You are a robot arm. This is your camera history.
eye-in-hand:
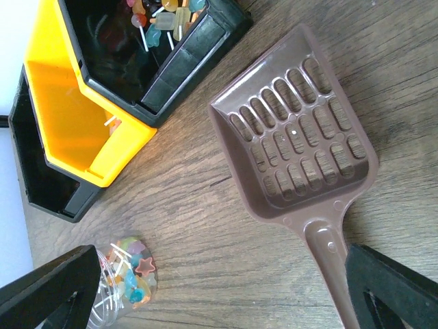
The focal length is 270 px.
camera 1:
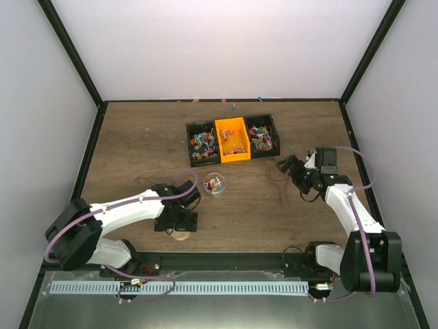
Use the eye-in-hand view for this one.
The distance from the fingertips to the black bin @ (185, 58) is 14.5 centimeters.
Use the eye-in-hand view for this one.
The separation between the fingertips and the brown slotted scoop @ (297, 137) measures 11.1 centimeters.
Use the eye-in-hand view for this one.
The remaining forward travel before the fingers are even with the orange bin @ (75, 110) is 24.2 centimeters.
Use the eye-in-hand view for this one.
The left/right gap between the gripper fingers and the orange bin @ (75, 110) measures 17.6 centimeters left.
